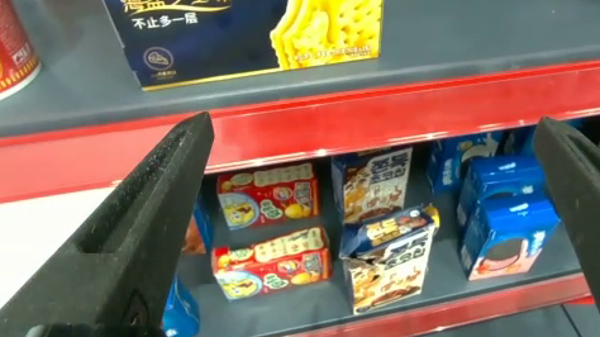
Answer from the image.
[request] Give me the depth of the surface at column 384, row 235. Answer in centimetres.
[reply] 48.6cm or so.
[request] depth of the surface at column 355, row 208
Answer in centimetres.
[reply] I'd say 61.6cm.
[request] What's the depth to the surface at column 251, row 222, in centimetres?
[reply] Maybe 67.1cm.
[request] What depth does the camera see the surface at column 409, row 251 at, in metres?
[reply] Estimated at 0.499m.
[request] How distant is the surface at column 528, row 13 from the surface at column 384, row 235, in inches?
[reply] Roughly 11.0in.
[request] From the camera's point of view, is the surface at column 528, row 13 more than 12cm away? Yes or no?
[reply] Yes.
